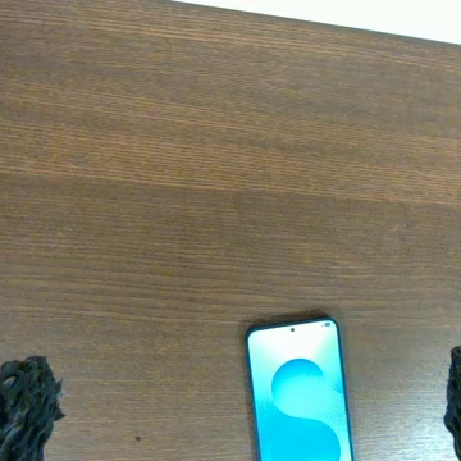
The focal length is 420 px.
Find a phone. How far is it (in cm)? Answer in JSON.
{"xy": [295, 350], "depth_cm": 32.7}
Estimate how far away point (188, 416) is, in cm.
31.8
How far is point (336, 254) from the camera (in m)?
0.346
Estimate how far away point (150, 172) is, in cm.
32.3
